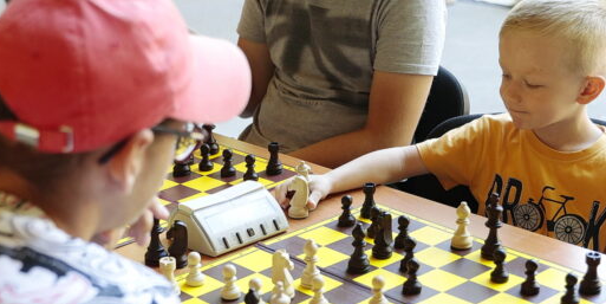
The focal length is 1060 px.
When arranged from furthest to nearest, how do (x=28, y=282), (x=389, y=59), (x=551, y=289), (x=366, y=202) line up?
1. (x=389, y=59)
2. (x=366, y=202)
3. (x=551, y=289)
4. (x=28, y=282)

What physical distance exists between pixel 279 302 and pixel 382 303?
180 millimetres

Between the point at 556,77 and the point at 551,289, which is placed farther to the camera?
the point at 556,77

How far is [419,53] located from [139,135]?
1.37m

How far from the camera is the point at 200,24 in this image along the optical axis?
614 cm

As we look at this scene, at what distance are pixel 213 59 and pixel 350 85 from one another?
53.9 inches

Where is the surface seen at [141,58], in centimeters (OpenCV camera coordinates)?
(-15, -9, 101)

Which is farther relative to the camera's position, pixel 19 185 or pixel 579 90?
pixel 579 90

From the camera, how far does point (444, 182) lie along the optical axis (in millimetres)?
2271

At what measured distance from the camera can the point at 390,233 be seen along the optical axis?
177 centimetres

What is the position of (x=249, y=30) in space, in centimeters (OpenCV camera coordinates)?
(-13, -30, 266)

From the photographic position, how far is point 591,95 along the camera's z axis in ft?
6.79

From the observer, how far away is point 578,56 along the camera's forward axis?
2043mm

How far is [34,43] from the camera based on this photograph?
1.00 meters

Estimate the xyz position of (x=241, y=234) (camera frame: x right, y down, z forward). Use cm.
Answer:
(-10, 14, 181)

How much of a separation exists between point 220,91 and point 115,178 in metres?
0.15

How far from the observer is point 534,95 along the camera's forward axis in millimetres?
2046

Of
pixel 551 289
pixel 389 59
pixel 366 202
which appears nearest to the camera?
pixel 551 289

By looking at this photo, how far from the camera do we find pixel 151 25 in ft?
3.36

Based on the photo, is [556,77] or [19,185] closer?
[19,185]

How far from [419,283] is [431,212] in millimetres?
317

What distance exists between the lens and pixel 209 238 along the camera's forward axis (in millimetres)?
1770

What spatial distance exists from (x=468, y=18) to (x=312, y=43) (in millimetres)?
3904
